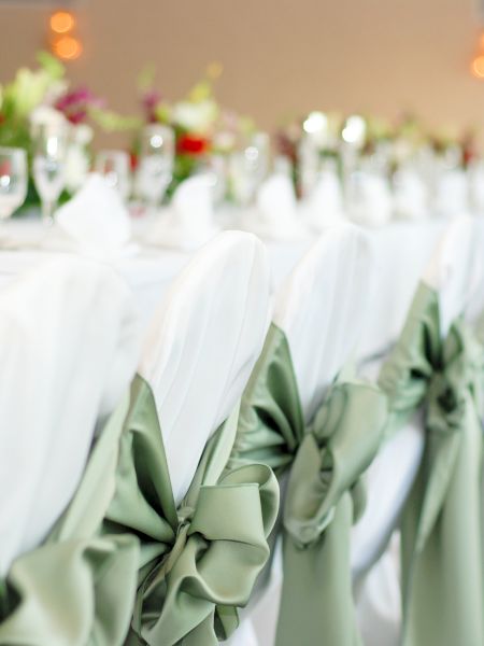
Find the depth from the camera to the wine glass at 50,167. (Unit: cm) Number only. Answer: 300.2
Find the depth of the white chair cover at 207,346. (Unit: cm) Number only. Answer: 208.5
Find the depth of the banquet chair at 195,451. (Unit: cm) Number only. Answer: 213.5
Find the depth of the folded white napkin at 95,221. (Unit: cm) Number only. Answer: 277.7
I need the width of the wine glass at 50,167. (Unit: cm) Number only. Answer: 5.9
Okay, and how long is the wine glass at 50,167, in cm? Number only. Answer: 18.7
